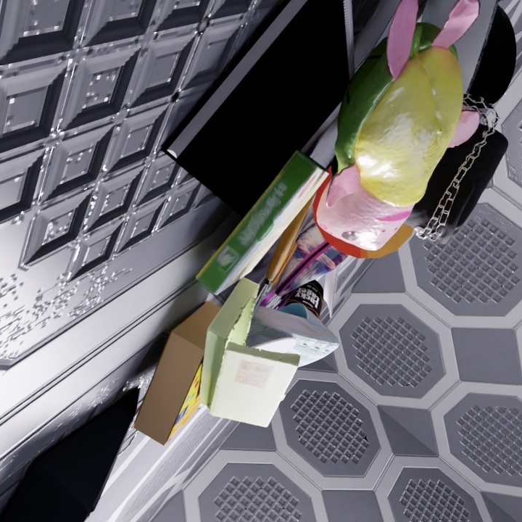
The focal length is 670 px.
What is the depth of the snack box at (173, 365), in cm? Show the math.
Opposite edges: (212, 301), (154, 441)
Actual size ≈ 15.9 cm
Size in the image = √((212 - 154)² + (441 - 301)²) = 152 px
Depth = focal length · actual size / size in the image = 670 · 15.9 / 152 = 70.1 cm
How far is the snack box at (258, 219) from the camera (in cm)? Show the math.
Opposite edges: (314, 161), (210, 292)
Actual size ≈ 15.1 cm
Size in the image = √((314 - 210)² + (292 - 161)²) = 167 px
Depth = focal length · actual size / size in the image = 670 · 15.1 / 167 = 60.6 cm
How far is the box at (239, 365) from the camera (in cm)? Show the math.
Opposite edges: (249, 279), (249, 424)
Actual size ≈ 14.4 cm
Size in the image = 424 - 279 = 145 px
Depth = focal length · actual size / size in the image = 670 · 14.4 / 145 = 66.5 cm
